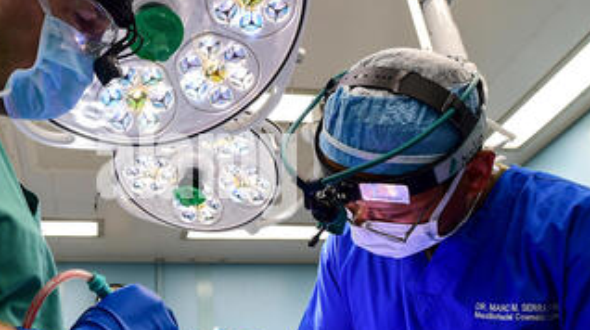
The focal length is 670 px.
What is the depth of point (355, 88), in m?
0.840
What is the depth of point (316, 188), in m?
0.859
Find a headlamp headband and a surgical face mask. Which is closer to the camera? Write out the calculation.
Headlamp headband: at (414, 182), depth ≈ 81.4 cm
Surgical face mask: at (49, 67), depth ≈ 68.1 cm
Comparison: 68.1 < 81.4
Answer: surgical face mask
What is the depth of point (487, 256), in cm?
85.9
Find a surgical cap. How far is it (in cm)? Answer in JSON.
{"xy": [394, 115], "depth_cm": 80.6}
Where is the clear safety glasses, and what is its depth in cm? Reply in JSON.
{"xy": [69, 6], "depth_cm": 68.9}
